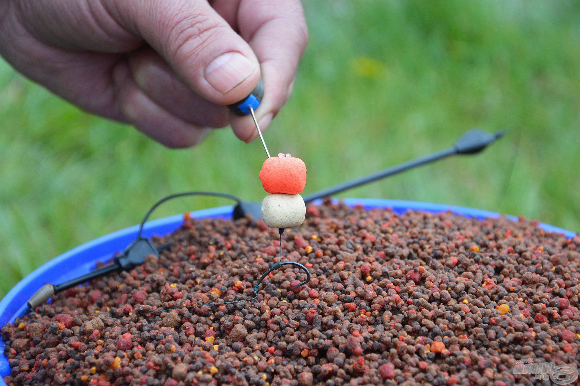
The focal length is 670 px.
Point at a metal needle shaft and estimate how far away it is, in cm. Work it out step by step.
Location: (259, 132)
Edges: (250, 107), (269, 157)
Apparent size = √((269 − 250)² + (157 − 107)²) = 53 px
True size ≈ 1.9 cm
Depth = focal length × true size / apparent size = 670 × 1.9 / 53 = 24.0 cm
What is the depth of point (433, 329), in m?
0.222
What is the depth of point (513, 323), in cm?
22.0
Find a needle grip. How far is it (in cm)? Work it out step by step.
Location: (249, 101)
Edges: (235, 114), (263, 87)
Apparent size = √((263 − 235)² + (114 − 87)²) = 39 px
True size ≈ 1.6 cm
Depth = focal length × true size / apparent size = 670 × 1.6 / 39 = 27.5 cm
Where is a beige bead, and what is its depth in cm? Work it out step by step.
Location: (283, 210)
Edges: (261, 211), (305, 210)
Apparent size = √((305 − 261)² + (211 − 210)²) = 44 px
True size ≈ 1.5 cm
Depth = focal length × true size / apparent size = 670 × 1.5 / 44 = 22.8 cm
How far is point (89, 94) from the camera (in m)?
0.355
